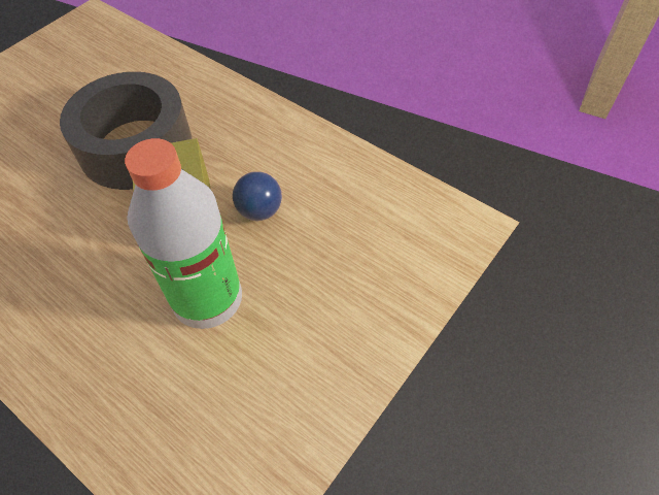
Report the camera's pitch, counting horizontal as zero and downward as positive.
56 deg
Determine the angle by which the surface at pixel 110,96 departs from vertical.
0 deg
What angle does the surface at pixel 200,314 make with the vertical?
0 deg
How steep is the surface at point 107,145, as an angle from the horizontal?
0 deg
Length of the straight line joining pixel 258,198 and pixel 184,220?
13 centimeters
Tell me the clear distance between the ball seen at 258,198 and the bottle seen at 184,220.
5 centimeters
